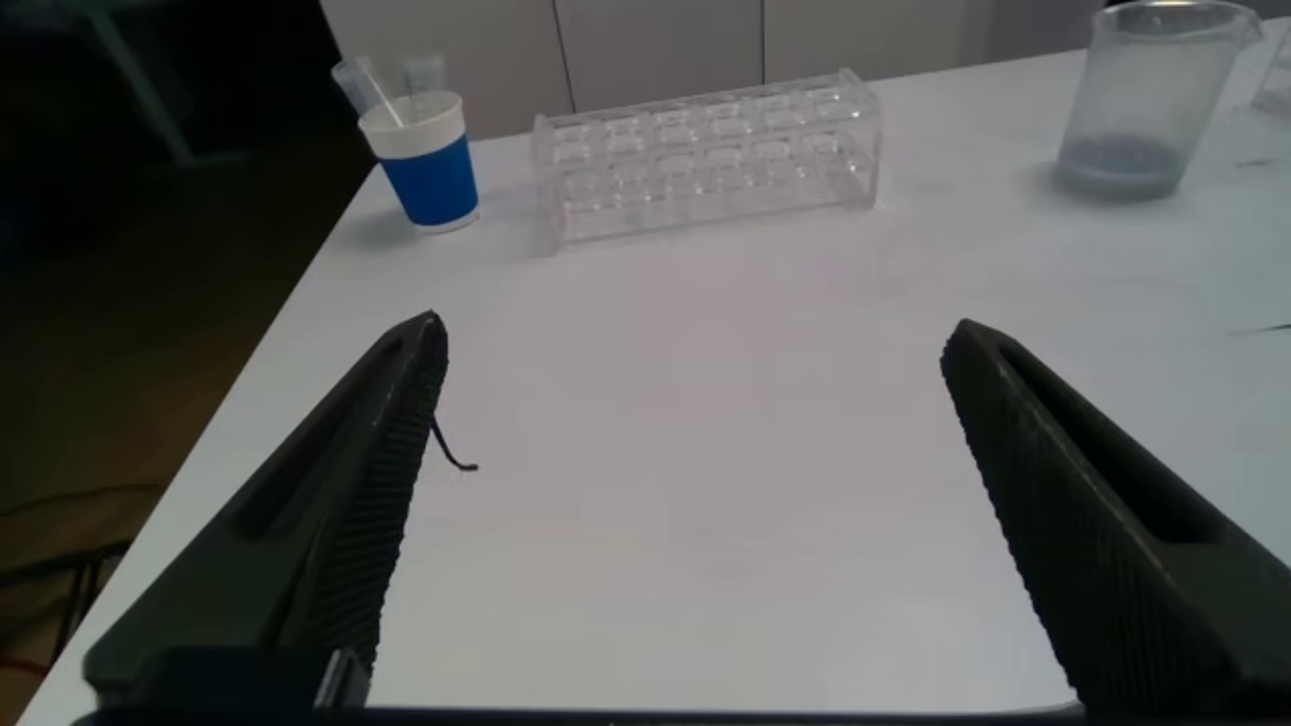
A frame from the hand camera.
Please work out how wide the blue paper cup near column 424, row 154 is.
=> 6.3 cm
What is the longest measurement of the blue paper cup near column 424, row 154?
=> 10.1 cm
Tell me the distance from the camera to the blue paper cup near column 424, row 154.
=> 48.0 cm
